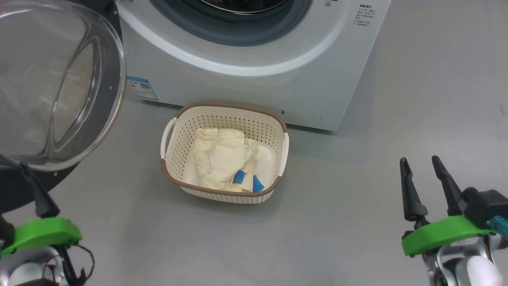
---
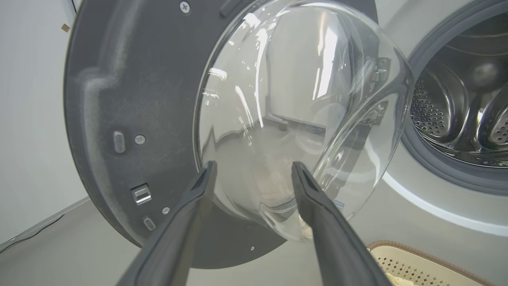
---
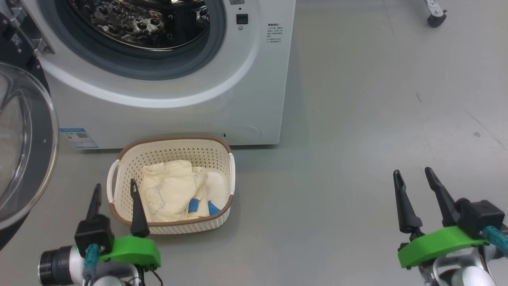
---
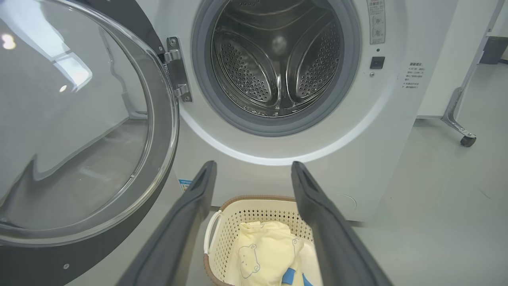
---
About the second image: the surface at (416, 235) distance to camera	0.435 m
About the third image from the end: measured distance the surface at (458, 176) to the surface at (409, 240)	0.194 m
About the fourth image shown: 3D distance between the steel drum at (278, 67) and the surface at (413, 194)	0.651 m
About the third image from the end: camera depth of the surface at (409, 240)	0.448 m
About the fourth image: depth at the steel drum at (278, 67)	0.423 m
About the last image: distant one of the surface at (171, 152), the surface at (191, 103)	The surface at (191, 103)
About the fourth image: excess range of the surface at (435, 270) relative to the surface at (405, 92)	0.104 m
